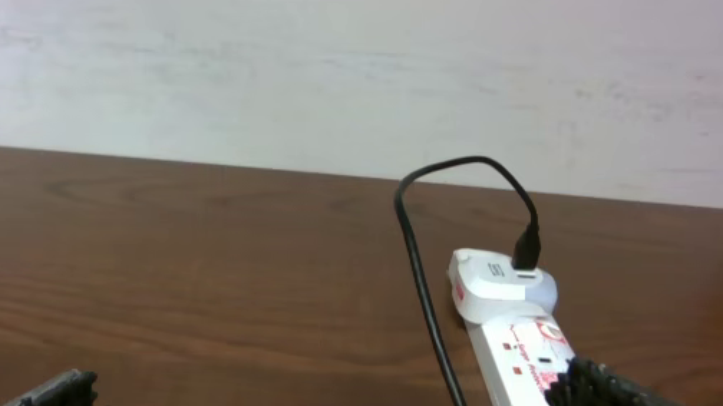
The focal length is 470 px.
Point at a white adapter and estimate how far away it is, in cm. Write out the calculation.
Pixel: (505, 299)
Endpoints: (482, 375), (569, 344)
Size in the image = √((569 - 482)² + (375 - 344)²) = 92 px
Actual size ≈ 6.6 cm
Depth = focal length × actual size / size in the image = 470 × 6.6 / 92 = 33.7 cm
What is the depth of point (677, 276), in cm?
45.6
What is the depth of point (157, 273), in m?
0.407
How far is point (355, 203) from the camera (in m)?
0.548
